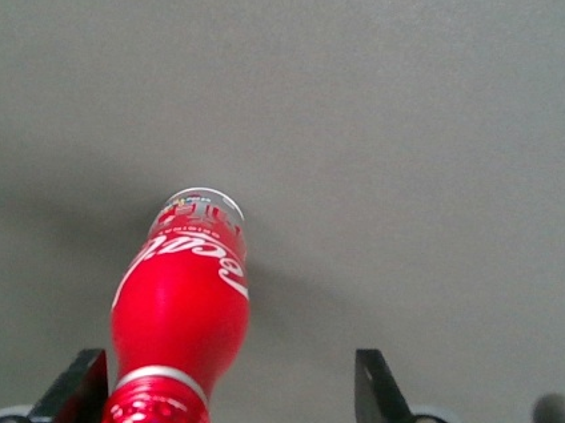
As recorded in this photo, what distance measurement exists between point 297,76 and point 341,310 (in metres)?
0.140

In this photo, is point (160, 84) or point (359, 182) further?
point (359, 182)

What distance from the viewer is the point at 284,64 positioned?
270mm

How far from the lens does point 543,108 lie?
29.3cm

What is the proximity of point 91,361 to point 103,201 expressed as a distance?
0.158 m

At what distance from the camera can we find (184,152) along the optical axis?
27.7cm

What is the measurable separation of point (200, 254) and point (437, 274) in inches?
7.19

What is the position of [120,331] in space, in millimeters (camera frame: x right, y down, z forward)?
(-49, 36, 154)

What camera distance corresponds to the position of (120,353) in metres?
0.147

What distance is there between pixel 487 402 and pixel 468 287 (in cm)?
8.3

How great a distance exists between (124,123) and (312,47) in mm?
108

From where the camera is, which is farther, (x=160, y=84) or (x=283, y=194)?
(x=283, y=194)

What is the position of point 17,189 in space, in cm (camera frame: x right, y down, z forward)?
(-14.4, -1.2, 27.2)

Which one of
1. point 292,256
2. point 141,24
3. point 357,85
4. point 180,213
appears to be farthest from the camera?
point 292,256

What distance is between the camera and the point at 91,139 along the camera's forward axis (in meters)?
0.270

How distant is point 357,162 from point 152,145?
0.373 ft

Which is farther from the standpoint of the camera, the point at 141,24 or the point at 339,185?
the point at 339,185

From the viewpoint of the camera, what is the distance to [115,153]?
273 mm

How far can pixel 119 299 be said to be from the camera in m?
0.168

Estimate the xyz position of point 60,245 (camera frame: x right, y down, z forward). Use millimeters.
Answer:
(-125, 19, 283)

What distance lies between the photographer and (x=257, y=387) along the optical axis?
1.050 ft

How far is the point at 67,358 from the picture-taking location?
0.989 feet

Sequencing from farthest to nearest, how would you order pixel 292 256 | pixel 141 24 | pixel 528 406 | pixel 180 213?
pixel 528 406 > pixel 292 256 > pixel 141 24 > pixel 180 213
